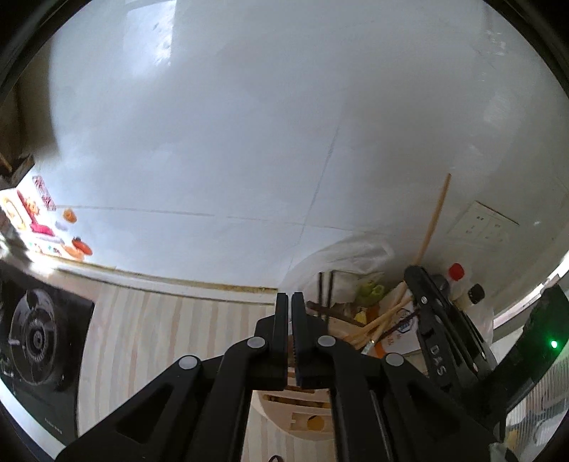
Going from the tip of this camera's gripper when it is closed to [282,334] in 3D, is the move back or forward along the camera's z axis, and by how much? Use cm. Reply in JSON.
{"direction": "back", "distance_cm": 5.1}

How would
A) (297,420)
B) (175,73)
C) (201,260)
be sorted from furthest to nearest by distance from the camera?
(201,260), (297,420), (175,73)

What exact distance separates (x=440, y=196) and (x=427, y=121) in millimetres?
119

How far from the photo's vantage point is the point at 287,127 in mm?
183

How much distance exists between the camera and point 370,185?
0.24m

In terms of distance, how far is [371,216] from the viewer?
275 mm

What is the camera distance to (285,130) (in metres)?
0.19

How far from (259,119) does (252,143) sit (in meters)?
0.03

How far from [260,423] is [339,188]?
40.2 cm

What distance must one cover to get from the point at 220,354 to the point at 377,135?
421mm

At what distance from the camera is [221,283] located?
402mm

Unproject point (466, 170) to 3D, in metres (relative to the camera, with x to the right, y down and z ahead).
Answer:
(0.239, -0.092, 0.206)

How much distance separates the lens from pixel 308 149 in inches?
7.96

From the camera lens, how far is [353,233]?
300mm

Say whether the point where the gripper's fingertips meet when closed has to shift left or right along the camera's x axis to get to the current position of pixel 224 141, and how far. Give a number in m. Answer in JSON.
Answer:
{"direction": "left", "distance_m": 0.061}

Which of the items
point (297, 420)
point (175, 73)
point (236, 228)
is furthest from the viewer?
point (236, 228)

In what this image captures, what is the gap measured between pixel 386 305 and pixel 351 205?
186 millimetres

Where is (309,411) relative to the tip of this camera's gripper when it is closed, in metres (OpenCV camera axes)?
(0.022, 0.135, 0.035)

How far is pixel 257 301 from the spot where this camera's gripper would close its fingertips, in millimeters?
323

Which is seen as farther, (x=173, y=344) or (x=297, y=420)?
(x=173, y=344)

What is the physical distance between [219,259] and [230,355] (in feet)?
0.96

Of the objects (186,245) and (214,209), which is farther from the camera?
(186,245)

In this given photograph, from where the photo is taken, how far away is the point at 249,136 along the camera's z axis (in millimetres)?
189

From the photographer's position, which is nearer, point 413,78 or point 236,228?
point 413,78

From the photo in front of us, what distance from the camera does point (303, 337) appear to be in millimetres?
77

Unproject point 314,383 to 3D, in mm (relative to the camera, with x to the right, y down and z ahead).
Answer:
(9, 49, 62)

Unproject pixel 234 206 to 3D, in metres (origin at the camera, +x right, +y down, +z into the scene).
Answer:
(-0.064, -0.041, 0.257)
